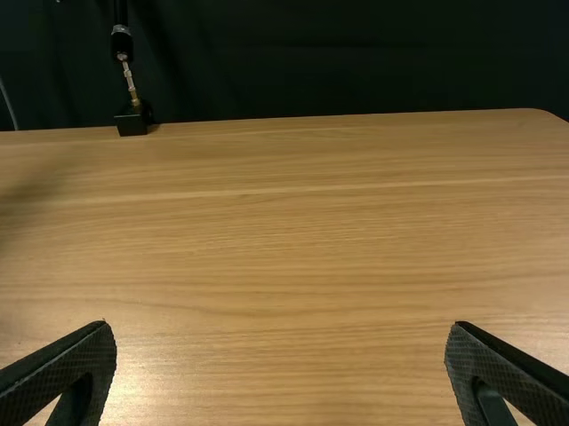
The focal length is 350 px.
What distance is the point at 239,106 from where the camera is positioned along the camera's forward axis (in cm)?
70.0

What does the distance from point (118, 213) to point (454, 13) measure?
2.063 feet

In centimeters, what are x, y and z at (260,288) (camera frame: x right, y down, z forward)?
(-1.6, 6.4, 29.5)

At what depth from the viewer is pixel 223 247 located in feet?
1.11

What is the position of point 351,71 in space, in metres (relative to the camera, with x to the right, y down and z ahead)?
(0.138, -0.272, 0.650)

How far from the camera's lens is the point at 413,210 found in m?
0.37

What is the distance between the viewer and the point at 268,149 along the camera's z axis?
0.51 m

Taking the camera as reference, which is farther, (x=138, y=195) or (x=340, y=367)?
(x=138, y=195)

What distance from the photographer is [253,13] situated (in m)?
0.61

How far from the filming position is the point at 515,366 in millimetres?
67

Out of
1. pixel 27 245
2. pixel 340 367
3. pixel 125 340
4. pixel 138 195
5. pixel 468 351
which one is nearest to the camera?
pixel 468 351

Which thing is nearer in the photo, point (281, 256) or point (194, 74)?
point (281, 256)

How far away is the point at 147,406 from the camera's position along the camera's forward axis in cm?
22.0

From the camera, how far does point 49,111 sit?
0.72 meters

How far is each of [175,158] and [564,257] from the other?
0.46m

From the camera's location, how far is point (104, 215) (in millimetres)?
391

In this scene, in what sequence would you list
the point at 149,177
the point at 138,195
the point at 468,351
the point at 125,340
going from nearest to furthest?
the point at 468,351 → the point at 125,340 → the point at 138,195 → the point at 149,177

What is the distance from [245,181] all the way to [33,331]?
26.3 centimetres

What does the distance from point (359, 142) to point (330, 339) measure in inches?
13.32

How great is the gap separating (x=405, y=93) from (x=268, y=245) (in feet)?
1.62

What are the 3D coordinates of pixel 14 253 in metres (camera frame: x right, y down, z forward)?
(-0.267, 0.039, 0.345)

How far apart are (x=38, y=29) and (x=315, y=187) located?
61.7 cm

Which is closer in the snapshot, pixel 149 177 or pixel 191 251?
pixel 191 251
